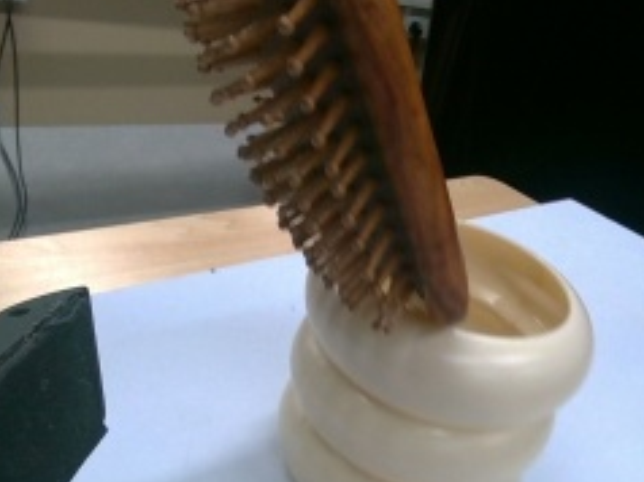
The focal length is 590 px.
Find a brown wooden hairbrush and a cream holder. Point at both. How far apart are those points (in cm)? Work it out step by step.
Brown wooden hairbrush: at (336, 147), depth ≈ 12.1 cm
Cream holder: at (420, 404), depth ≈ 17.8 cm
Gap across the image ≈ 6.9 cm
Depth gap = 17.8 - 12.1 = 5.7 cm
Straight-line distance = √(gap across the image² + depth gap²) = √(6.9² + 5.7²) = 8.9 cm
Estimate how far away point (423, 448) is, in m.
0.188
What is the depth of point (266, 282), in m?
0.355
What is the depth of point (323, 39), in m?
0.089
